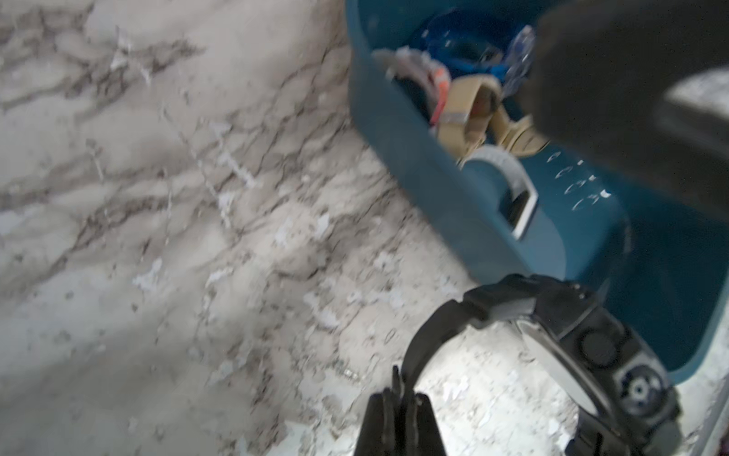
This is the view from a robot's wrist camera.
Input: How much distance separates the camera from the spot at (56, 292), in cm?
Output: 14.5
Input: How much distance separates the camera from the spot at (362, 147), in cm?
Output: 19.7
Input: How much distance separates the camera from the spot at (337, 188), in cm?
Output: 18.5
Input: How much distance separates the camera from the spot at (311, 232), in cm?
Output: 17.5
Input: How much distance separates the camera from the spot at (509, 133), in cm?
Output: 20.0
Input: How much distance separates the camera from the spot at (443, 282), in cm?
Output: 18.3
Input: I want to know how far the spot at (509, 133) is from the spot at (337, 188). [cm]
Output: 12.1
